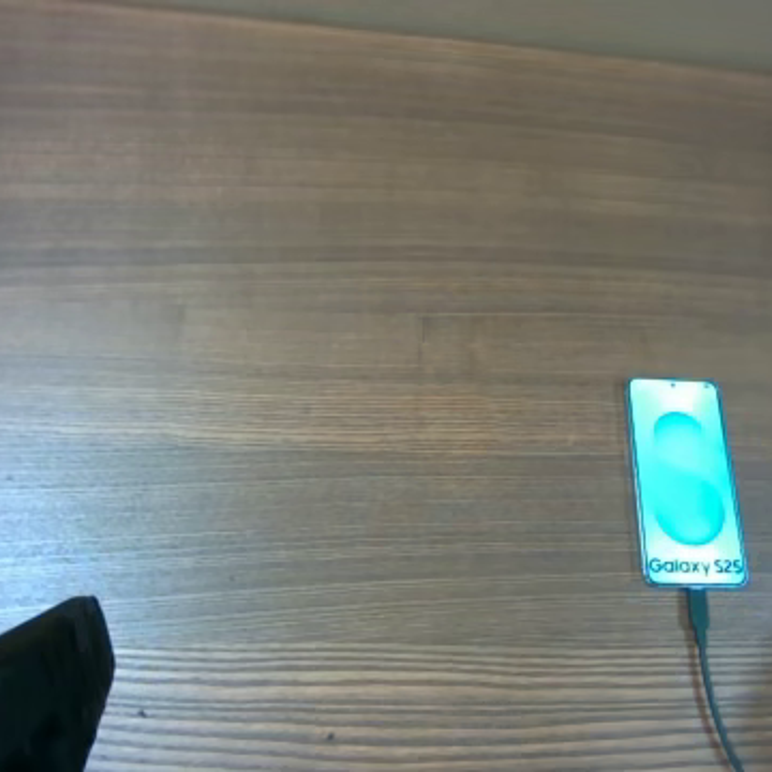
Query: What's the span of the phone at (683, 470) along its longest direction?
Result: 14.3cm
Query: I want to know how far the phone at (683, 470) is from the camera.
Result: 47.8cm
